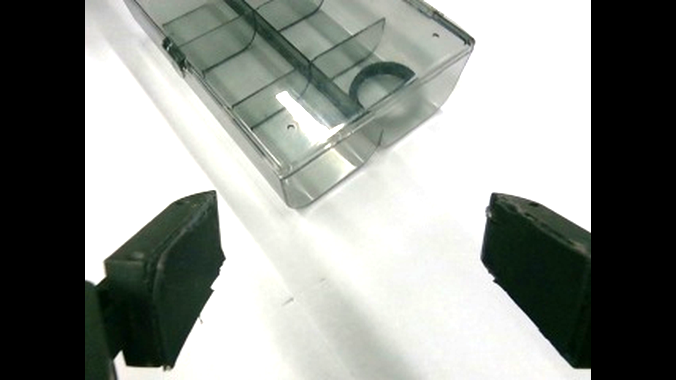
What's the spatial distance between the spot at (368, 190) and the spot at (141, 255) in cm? I'd say 14.0 cm.
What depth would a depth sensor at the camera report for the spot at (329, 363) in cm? 15.2 cm.
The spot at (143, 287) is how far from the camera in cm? About 6.0 cm.
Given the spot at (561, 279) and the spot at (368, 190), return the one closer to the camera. The spot at (561, 279), by the look of it.
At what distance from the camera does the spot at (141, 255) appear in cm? Approximately 6.1 cm.
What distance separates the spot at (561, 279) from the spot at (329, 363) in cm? roughly 11.1 cm
